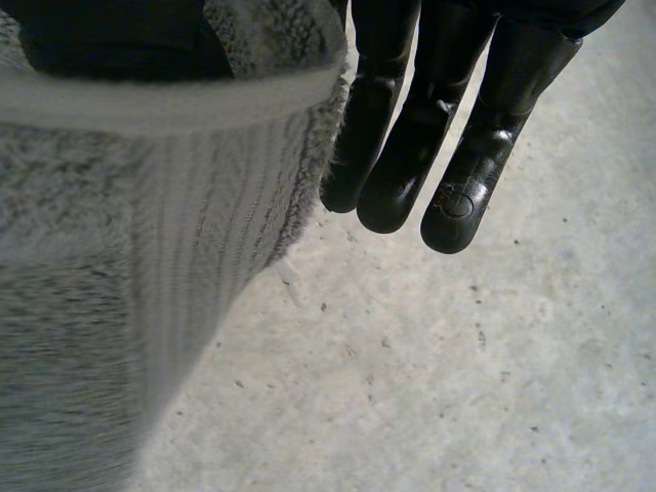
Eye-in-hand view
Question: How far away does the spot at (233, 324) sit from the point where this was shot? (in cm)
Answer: I'd say 53.2 cm.

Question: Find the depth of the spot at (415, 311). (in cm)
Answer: Looks like 61.8 cm.

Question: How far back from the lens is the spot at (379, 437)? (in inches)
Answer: 22.2 in, roughly.

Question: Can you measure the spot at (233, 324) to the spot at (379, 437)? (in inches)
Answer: Approximately 10.2 in.

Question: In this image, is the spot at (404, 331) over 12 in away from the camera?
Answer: Yes.

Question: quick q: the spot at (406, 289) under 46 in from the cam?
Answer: Yes.

